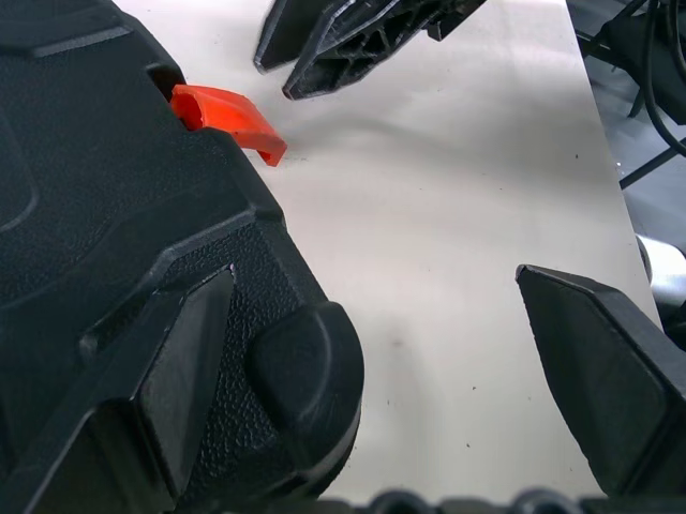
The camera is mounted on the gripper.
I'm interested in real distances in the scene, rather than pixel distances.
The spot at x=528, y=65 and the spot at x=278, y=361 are 26.0 centimetres apart.
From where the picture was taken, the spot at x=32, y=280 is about 9.3 centimetres away.
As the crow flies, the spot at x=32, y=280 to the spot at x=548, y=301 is 11.3 centimetres.
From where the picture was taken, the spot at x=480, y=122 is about 22.7 centimetres away.
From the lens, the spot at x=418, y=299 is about 16.4 centimetres away.
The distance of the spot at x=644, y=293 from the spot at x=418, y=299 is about 9.9 centimetres.
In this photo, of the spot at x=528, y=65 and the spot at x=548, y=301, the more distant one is the spot at x=528, y=65.
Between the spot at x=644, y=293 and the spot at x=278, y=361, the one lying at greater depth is the spot at x=644, y=293.
